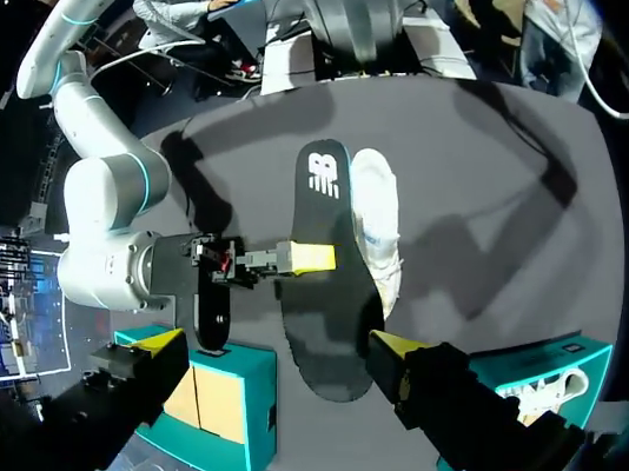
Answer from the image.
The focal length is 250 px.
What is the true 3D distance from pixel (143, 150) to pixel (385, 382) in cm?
~40.7 cm
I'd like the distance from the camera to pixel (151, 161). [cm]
~30.0 cm
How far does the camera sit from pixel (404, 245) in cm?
~44.0 cm
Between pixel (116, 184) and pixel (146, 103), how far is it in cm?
~253.0 cm
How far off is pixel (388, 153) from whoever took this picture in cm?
~47.0 cm
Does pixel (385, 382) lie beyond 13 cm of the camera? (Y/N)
N
